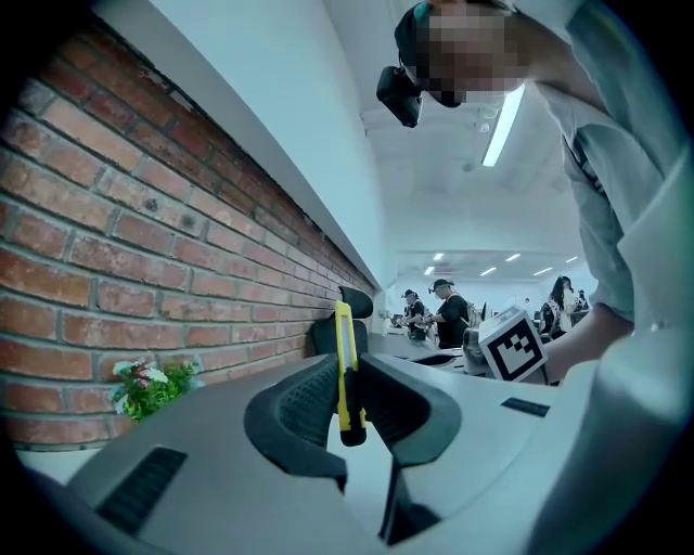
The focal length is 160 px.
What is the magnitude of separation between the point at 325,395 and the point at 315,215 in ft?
2.183

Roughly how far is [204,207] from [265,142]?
21.5cm

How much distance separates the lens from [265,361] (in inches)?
18.75

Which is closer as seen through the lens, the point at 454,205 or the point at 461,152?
the point at 461,152

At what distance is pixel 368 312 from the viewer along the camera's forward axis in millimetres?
1018

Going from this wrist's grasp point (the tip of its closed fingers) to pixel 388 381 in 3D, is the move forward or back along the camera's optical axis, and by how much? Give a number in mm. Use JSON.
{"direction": "back", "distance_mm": 33}

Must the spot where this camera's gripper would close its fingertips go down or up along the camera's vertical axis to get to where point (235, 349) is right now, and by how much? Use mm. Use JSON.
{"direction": "down", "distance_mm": 148}

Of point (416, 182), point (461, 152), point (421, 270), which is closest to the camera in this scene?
point (461, 152)

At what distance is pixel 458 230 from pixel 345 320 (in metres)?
3.252

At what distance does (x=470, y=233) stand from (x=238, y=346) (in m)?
3.382

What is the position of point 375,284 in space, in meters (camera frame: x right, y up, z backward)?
(0.411, -0.117, -2.212)

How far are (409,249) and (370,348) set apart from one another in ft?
6.695

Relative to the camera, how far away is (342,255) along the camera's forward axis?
3.922ft

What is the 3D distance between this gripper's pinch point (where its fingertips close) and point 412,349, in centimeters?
152.6

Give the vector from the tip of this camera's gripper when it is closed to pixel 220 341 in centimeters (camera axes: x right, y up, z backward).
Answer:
(-32.1, -11.3, -22.8)

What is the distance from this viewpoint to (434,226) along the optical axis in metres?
2.696

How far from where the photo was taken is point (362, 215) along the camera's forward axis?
119.5 cm

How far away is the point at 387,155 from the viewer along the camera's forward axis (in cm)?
203.4

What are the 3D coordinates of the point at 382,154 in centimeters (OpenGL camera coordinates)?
(52.8, 175.4, -201.9)

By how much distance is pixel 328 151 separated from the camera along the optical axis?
58.6 centimetres

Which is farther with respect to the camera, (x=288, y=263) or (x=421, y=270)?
(x=421, y=270)

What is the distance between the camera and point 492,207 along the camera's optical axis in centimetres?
233.3

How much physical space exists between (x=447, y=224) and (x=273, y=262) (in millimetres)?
3066

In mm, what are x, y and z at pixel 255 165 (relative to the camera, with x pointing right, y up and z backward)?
(-281, 346, -417)

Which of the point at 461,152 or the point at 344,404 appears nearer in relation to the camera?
the point at 344,404

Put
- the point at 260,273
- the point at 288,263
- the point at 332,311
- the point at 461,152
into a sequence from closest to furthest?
1. the point at 260,273
2. the point at 288,263
3. the point at 332,311
4. the point at 461,152

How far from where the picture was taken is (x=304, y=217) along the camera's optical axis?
0.703m
